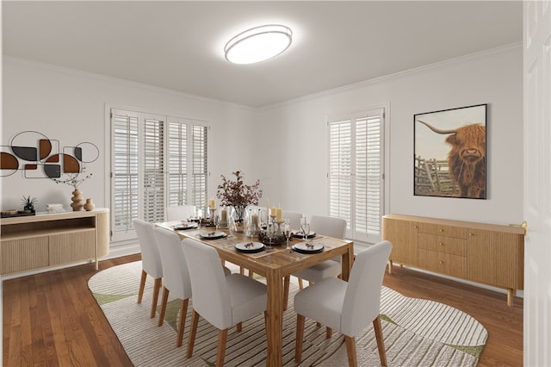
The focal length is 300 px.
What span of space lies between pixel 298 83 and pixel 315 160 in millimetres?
1364

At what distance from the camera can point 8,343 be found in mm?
2416

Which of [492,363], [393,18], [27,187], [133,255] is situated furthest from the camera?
[133,255]

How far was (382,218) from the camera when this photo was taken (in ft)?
13.3

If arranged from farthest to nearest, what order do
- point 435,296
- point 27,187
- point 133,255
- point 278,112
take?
point 278,112, point 133,255, point 27,187, point 435,296

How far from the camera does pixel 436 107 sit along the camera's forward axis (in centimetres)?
391

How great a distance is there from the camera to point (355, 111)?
4.74 metres

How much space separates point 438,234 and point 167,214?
3.32 meters

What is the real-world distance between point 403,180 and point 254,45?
8.83 feet

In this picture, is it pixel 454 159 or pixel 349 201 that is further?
pixel 349 201

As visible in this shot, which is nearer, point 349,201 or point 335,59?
point 335,59

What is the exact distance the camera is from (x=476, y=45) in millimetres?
3322

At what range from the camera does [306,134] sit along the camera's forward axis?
552 centimetres

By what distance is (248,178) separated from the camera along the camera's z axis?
21.1ft

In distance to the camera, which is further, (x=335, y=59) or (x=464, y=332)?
(x=335, y=59)

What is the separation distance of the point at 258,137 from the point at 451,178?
3.86 meters

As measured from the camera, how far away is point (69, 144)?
422 centimetres

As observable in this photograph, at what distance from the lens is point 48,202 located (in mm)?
4078

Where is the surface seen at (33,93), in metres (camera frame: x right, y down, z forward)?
(-3.12, -1.16, 3.93)

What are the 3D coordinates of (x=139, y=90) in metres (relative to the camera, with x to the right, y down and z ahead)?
(-2.15, -1.47, 4.79)

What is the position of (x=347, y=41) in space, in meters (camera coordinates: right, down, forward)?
(0.76, -1.50, 3.24)

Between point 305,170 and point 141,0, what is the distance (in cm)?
368

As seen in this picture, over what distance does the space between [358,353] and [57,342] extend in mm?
2382
